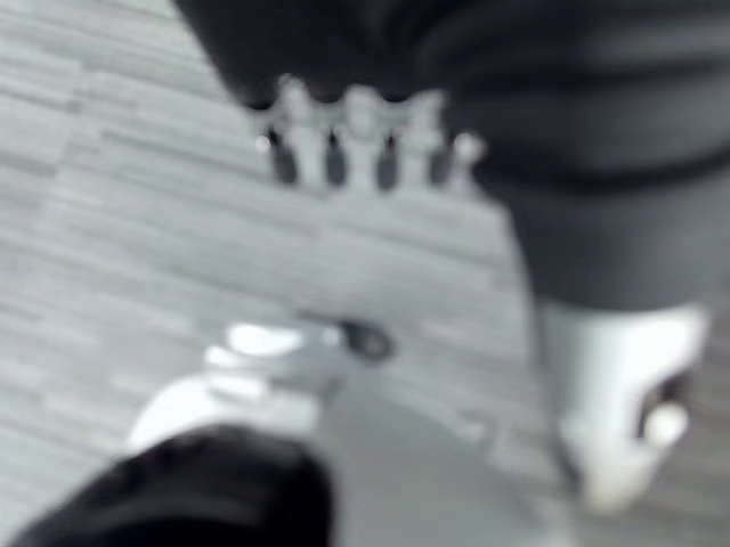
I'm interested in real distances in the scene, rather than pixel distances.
What's the distance between pixel <161, 358> and pixel <402, 83>? Answer: 0.67 m
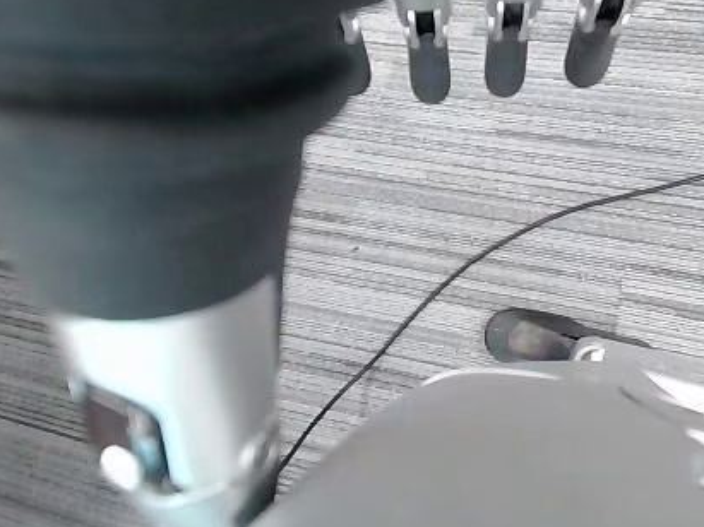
What's the distance between pixel <357, 105> and pixel <19, 305>? Answer: 0.53 m
